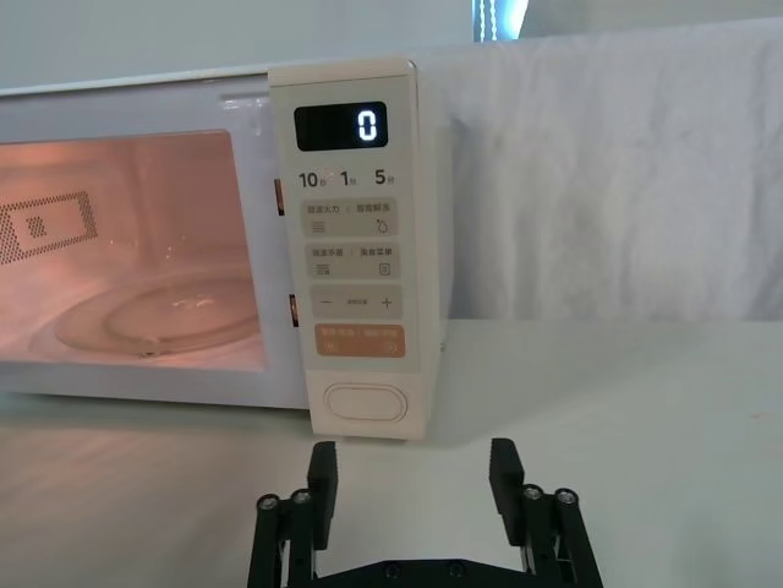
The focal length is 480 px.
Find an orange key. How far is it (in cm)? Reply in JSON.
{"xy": [361, 342], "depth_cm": 30.8}
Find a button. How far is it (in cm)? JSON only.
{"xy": [365, 402], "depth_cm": 32.4}
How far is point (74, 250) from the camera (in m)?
0.45
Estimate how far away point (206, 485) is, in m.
0.32
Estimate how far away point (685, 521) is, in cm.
27.1
